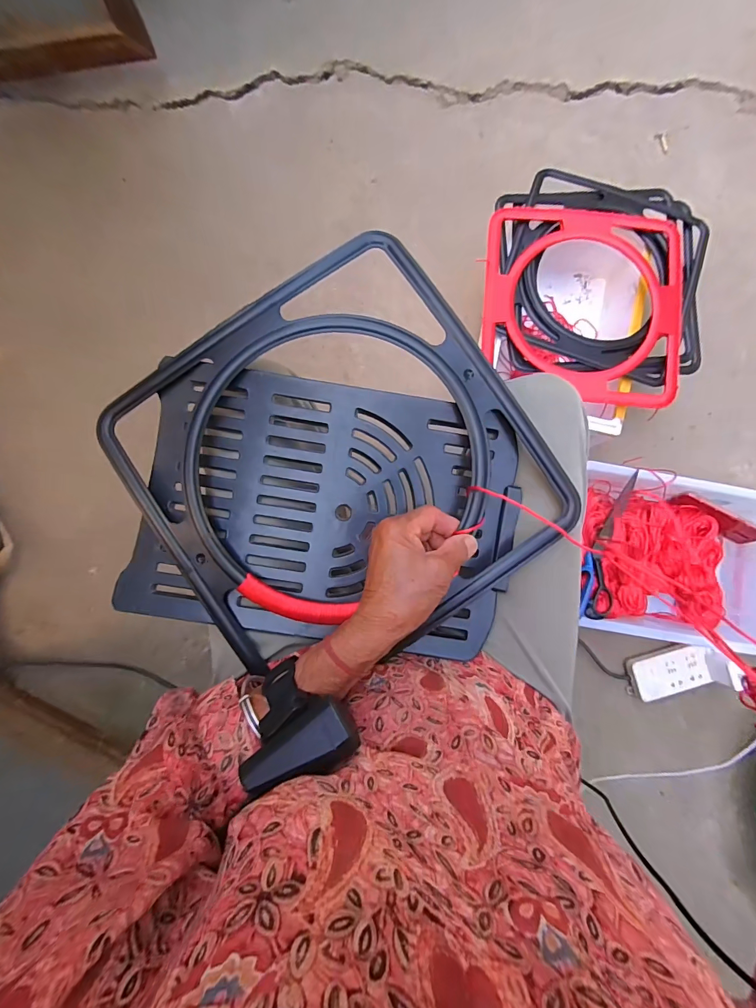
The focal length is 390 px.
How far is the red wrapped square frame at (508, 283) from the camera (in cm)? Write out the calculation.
Endpoints: (590, 211), (590, 404)
True span ≈ 33.5 cm
Apparent span = 404 - 211 = 193 px
Distance = focal length * true span / apparent span = 390 * 33.5 / 193 = 67.7 cm
